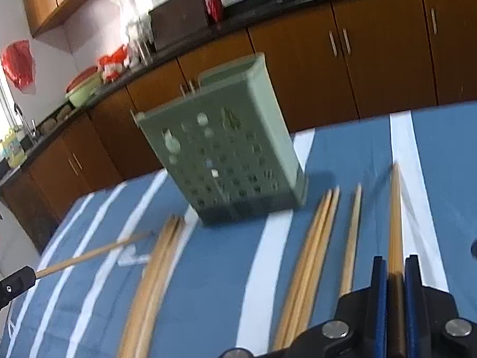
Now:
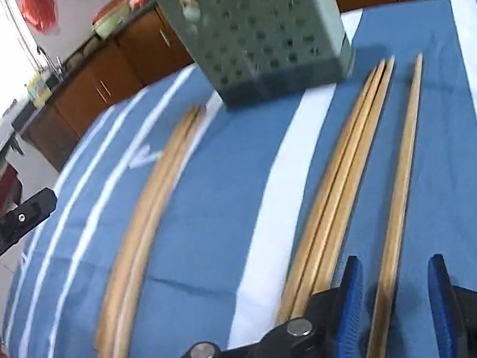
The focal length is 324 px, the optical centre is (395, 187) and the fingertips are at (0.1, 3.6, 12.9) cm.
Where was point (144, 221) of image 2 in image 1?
[141, 318]
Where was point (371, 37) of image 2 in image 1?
[321, 162]
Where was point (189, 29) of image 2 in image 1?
[171, 158]
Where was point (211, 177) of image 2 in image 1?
[196, 287]
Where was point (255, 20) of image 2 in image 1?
[225, 158]
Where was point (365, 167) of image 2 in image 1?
[317, 290]
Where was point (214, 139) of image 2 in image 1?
[194, 251]
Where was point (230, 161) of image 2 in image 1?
[210, 274]
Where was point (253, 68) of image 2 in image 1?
[225, 196]
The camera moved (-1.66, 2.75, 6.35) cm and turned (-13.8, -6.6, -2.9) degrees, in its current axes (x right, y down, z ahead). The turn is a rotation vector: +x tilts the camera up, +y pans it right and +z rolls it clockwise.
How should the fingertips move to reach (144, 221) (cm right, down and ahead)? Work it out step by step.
Same point in image 1: (141, 318)
Lens distortion: too large to triangulate
Estimated depth ≈ 20.2 cm
Right of the camera ≈ -20.2 cm
Down from the camera ≈ 2.7 cm
From the fingertips = (right, down, depth) - fingertips = (-20.2, 2.7, 20.2) - (0.1, 3.6, 12.9) = (-20.3, -0.9, 7.3) cm
Would the fingertips close on that exact spot? no
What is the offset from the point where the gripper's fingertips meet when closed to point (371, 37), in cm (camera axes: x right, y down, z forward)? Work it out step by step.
Same point in image 1: (321, 162)
Lens distortion: too large to triangulate
Estimated depth ≈ 29.2 cm
Right of the camera ≈ -2.4 cm
Down from the camera ≈ -14.6 cm
From the fingertips = (right, down, depth) - fingertips = (-2.4, -14.6, 29.2) - (0.1, 3.6, 12.9) = (-2.5, -18.2, 16.3) cm
Would the fingertips close on that exact spot? no
